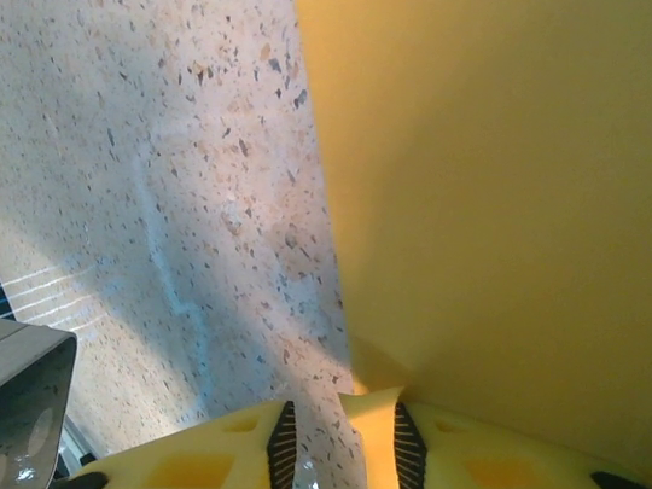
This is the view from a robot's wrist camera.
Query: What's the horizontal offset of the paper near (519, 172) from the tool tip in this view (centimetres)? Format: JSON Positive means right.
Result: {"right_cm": 2.2}
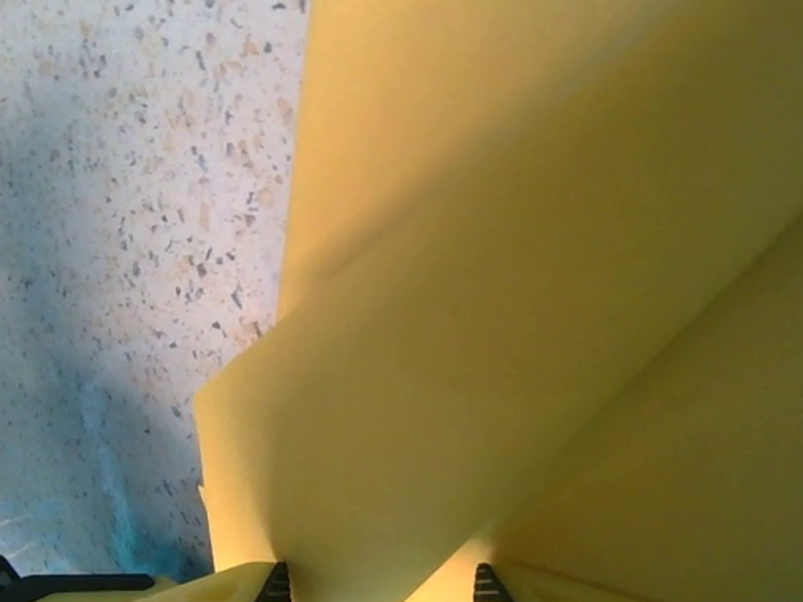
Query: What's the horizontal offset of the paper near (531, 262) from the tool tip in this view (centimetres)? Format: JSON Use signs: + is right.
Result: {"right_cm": 1.5}
